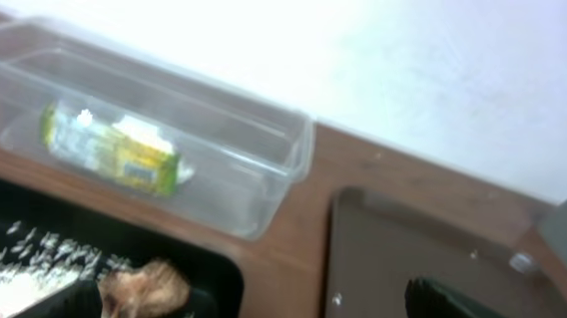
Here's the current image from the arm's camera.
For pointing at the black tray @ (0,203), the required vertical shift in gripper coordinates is down.
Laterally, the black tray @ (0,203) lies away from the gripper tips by 20.2 centimetres to the left.
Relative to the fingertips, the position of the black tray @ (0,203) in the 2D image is higher.
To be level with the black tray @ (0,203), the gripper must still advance 14.9 centimetres.
